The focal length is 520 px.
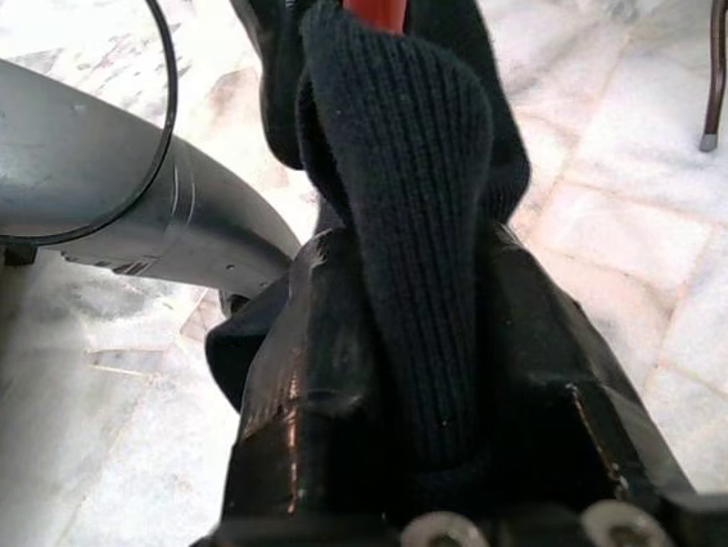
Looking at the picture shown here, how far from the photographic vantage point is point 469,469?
6.3 centimetres

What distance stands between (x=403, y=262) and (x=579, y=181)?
38.13 inches

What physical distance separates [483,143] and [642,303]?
0.88 meters

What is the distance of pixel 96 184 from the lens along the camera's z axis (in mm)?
273

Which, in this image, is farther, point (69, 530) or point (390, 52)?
point (69, 530)

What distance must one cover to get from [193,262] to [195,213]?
42mm

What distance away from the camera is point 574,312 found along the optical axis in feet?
0.22

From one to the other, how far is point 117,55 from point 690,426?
1.36 m

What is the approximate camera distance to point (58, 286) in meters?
1.05

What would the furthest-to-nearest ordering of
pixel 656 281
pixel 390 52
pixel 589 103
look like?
pixel 589 103 → pixel 656 281 → pixel 390 52

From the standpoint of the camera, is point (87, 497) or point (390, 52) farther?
point (87, 497)

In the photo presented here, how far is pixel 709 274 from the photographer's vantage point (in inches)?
32.58

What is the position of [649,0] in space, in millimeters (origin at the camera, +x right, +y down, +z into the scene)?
(600, -574, 1083)

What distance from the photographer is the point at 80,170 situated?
0.871ft

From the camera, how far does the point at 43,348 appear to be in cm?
99.5

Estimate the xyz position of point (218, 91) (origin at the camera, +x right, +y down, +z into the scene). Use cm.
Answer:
(-31.5, -39.5, 113.2)

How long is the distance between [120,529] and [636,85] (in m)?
1.22

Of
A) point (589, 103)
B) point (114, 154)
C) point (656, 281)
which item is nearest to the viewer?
point (114, 154)

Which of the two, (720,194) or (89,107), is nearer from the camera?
(89,107)

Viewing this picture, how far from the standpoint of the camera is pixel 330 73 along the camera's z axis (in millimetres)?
63

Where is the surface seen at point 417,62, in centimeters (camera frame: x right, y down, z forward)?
(0.6, -2.5, 6.1)

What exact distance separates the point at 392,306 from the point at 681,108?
1.12 m

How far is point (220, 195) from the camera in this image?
0.34 metres
